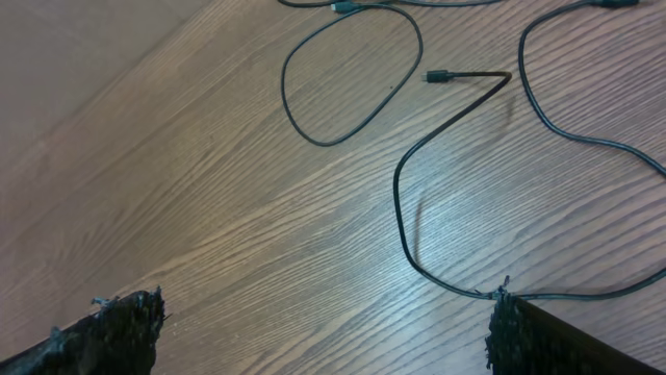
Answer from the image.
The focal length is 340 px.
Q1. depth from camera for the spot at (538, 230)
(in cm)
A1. Somewhere near 31.8cm.

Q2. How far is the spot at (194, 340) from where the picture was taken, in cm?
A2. Depth: 43.2cm.

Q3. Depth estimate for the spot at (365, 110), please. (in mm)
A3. I'd estimate 412mm.

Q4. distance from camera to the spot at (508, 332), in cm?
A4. The spot at (508, 332) sits about 8.8cm away.

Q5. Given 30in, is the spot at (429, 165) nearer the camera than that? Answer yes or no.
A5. Yes

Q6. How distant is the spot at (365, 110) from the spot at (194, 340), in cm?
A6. It's about 36.4cm.

